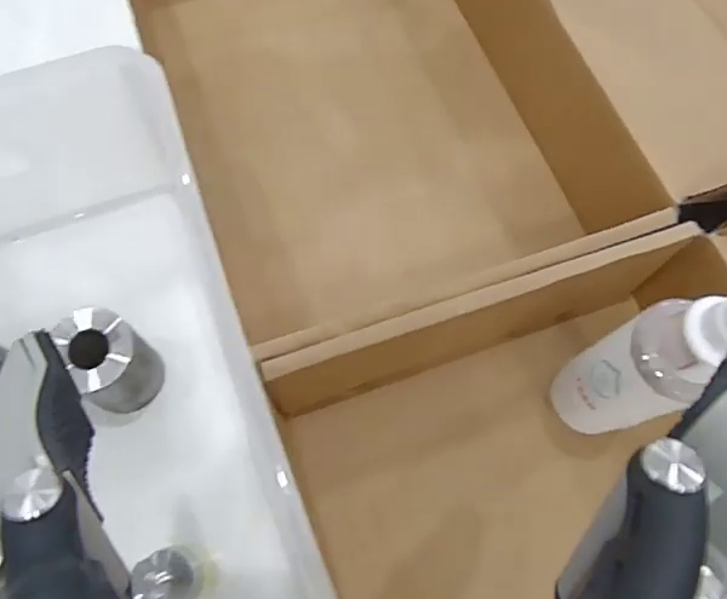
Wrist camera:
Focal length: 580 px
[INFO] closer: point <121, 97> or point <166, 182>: point <121, 97>
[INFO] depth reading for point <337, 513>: 0.277 m
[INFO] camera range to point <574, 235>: 0.335 m
